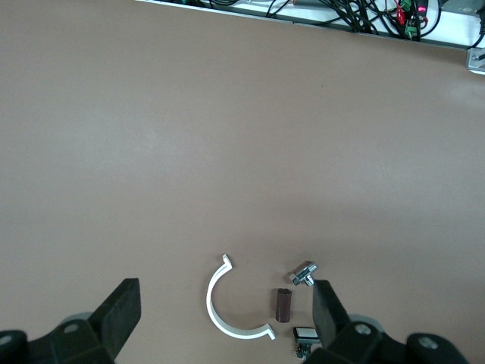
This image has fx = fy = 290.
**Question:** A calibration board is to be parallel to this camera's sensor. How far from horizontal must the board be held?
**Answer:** 3°

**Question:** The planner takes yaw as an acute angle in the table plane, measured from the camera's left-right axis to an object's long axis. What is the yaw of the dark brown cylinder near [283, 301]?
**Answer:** 85°

